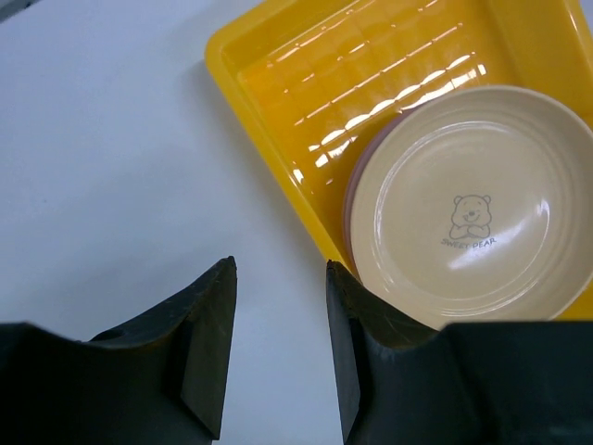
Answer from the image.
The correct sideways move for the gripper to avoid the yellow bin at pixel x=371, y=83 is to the left.
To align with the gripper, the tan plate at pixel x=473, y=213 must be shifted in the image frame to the left.
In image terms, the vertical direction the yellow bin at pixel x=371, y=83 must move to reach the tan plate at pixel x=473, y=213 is down.
